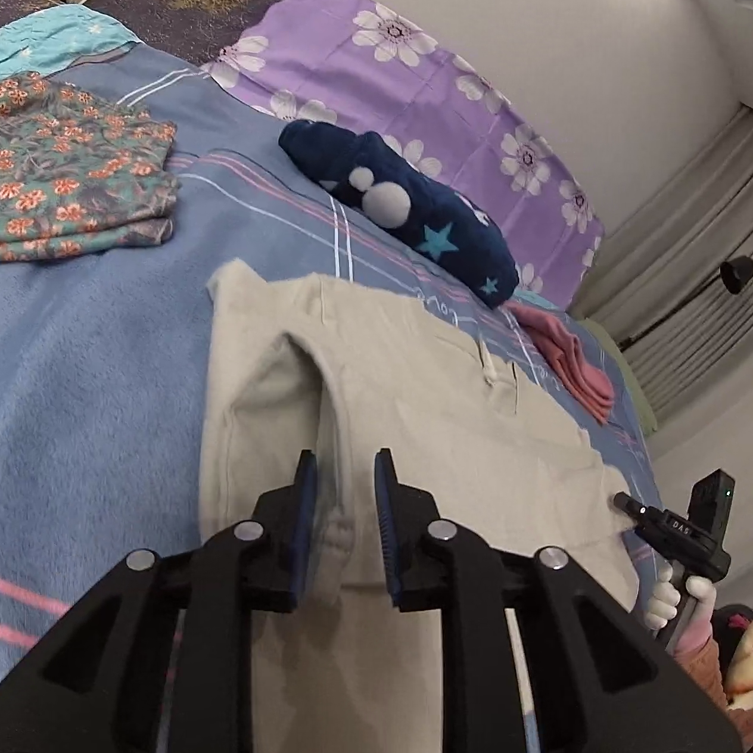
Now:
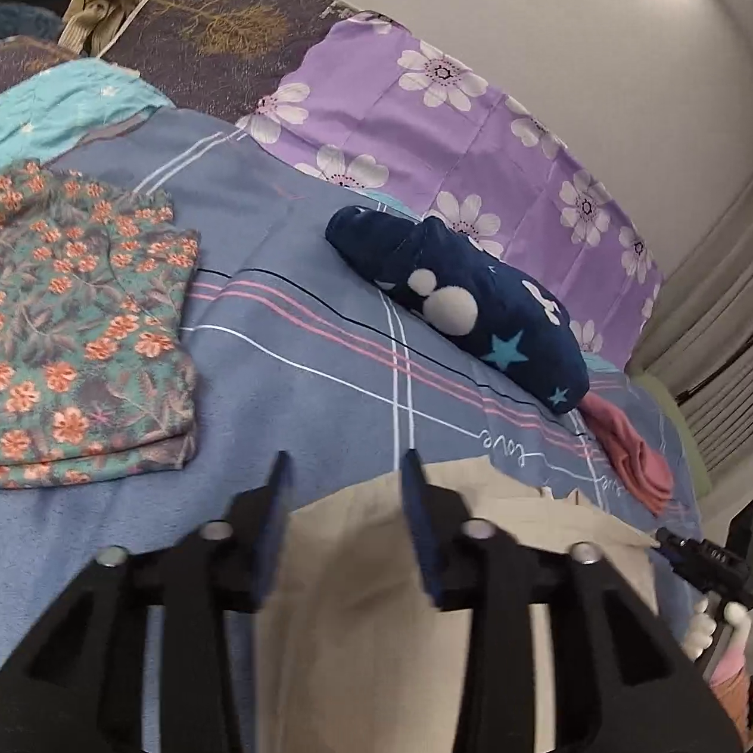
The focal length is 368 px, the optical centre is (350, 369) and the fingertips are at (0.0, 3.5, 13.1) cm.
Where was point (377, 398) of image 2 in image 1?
[321, 241]
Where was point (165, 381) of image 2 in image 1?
[154, 185]
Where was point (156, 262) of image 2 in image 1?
[143, 134]
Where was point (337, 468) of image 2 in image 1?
[289, 270]
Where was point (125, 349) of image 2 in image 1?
[121, 173]
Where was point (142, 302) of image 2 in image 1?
[133, 151]
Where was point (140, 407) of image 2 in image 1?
[132, 201]
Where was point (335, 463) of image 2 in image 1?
[288, 268]
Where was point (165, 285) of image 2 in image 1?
[151, 146]
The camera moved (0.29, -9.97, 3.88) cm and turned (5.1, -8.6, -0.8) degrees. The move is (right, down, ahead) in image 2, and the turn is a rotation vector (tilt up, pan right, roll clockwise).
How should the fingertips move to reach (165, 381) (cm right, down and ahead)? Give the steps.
Match in image 1: (154, 185)
Lens distortion: too large to triangulate
Estimated depth ≈ 16.3 cm
Right of the camera ≈ -9.0 cm
Down from the camera ≈ 0.6 cm
From the fingertips = (right, down, depth) − fingertips = (-9.0, 0.6, 16.3) − (0.0, 3.5, 13.1) = (-9.0, -2.9, 3.2) cm
Between the fingers? no
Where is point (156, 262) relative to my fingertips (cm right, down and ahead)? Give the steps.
Match in image 1: (143, 134)
Lens distortion: too large to triangulate
Estimated depth ≈ 22.1 cm
Right of the camera ≈ -13.4 cm
Down from the camera ≈ -7.4 cm
From the fingertips = (right, down, depth) − fingertips = (-13.4, -7.4, 22.1) − (0.0, 3.5, 13.1) = (-13.4, -10.9, 9.0) cm
Between the fingers? no
